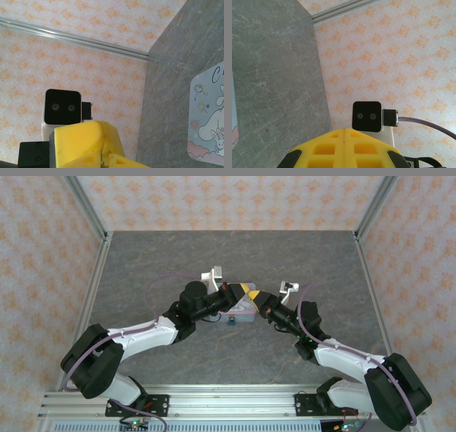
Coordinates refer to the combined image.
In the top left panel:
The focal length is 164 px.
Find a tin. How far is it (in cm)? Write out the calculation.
Pixel: (216, 121)
Edges: (212, 66), (212, 163)
Apparent span = 163 − 66 = 97 px
Physical span ≈ 12.8 cm
Depth = focal length × physical span / apparent span = 164 × 12.8 / 97 = 21.6 cm
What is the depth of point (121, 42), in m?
0.82
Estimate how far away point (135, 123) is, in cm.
78.6
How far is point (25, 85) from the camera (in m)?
0.76
